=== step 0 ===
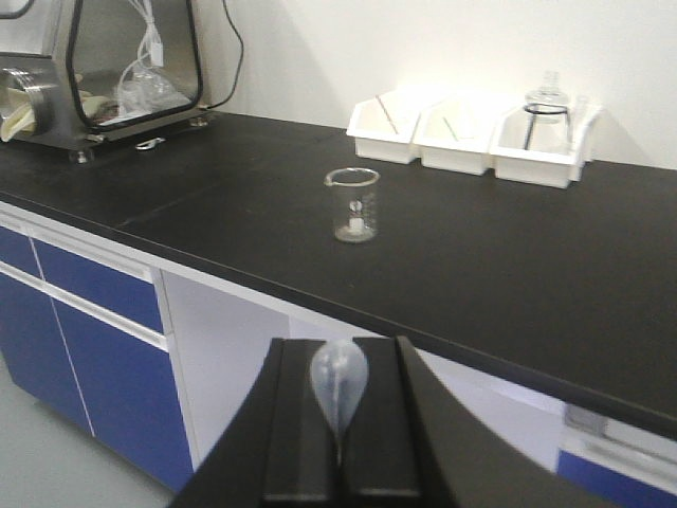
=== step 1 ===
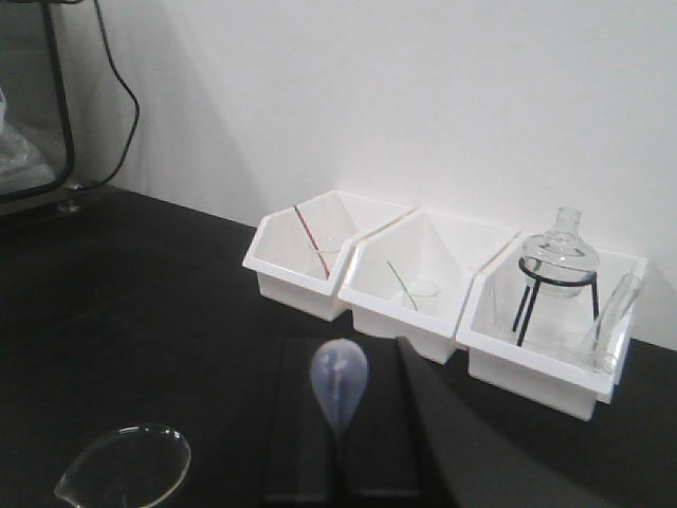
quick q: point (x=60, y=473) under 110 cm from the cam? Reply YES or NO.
YES
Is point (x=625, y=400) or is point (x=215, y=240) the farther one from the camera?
Looks like point (x=215, y=240).
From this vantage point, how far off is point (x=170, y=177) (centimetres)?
Close to 111.1 cm.
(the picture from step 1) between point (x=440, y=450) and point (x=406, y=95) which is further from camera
Farther: point (x=406, y=95)
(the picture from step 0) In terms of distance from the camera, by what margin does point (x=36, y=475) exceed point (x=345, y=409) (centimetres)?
About 125.8 cm.
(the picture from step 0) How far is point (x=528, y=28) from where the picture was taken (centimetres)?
That's 107.8 cm.
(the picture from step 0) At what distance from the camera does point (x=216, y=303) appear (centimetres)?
Point (x=216, y=303) sits about 91.6 cm away.
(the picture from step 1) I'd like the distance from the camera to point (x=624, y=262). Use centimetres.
Close to 64.6 cm.
